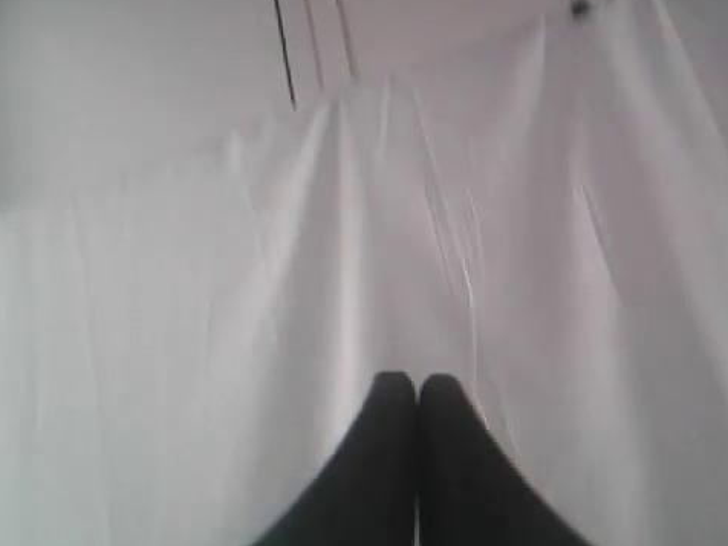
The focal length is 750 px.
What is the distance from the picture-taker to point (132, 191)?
1.48 metres

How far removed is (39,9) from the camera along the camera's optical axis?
2036 millimetres

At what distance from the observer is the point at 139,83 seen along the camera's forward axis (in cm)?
177.0

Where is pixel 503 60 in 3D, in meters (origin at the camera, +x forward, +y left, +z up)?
(1.191, -0.226, 0.344)

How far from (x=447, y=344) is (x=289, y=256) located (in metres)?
0.33

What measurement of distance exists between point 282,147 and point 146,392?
1.570ft

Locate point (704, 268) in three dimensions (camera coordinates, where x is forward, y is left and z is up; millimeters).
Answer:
(905, -416, 5)

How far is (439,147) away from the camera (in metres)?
1.18

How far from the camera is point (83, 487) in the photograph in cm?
131.7

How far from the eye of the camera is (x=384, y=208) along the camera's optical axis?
118.5 cm

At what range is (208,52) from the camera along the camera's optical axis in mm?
1702

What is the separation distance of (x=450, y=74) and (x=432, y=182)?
20.7 cm

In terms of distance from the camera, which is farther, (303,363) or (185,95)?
(185,95)

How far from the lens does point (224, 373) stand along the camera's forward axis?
123.5 cm

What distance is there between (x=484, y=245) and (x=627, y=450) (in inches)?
13.37

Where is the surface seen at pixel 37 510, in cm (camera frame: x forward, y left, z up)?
(134.7, 54.7, -39.6)

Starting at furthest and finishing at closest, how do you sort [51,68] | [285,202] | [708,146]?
1. [51,68]
2. [285,202]
3. [708,146]

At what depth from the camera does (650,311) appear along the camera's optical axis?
93.0cm

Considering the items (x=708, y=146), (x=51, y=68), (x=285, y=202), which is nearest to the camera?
(x=708, y=146)

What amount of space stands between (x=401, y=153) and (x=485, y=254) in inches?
9.69

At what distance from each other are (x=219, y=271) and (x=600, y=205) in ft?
2.16

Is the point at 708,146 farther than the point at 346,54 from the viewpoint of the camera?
No

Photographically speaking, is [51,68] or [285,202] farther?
[51,68]
